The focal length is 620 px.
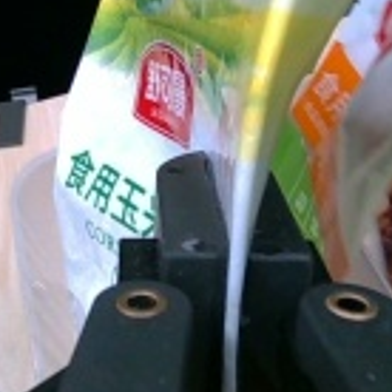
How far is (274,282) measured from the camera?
0.257 ft

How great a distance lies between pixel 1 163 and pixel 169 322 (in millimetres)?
370

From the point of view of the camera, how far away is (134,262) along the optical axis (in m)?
0.09

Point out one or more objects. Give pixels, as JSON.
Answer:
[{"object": "orange label", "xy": [362, 77]}]

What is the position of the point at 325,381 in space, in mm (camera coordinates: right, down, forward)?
(13, 19, 65)

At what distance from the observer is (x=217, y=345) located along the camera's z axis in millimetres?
81

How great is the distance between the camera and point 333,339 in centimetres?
6.7

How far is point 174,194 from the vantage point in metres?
0.09

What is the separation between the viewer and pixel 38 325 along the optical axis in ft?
0.96

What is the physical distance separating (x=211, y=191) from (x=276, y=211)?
0.01m

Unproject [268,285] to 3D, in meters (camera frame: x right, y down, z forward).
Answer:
(0.009, 0.011, 0.079)

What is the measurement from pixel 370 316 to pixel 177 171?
44mm

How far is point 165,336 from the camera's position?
0.215ft

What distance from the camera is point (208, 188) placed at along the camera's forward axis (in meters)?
0.10
